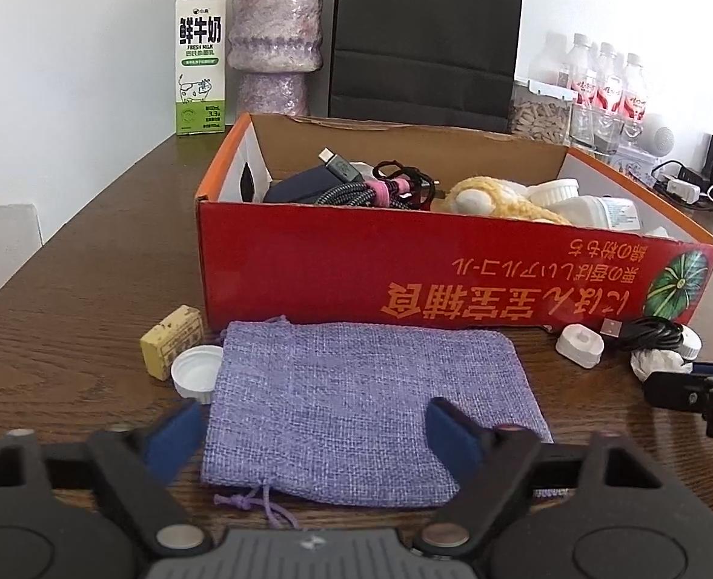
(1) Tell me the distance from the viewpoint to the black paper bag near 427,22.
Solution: 20.7 in
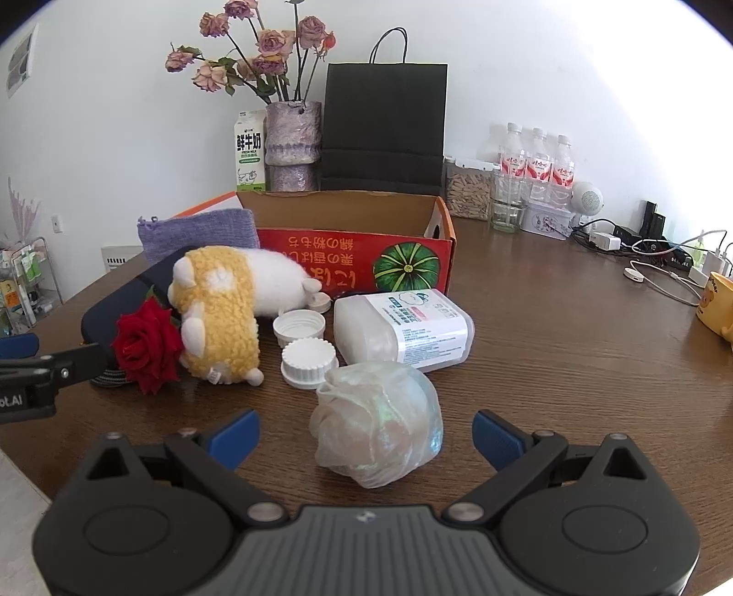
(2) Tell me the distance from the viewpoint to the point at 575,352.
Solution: 10.5 in
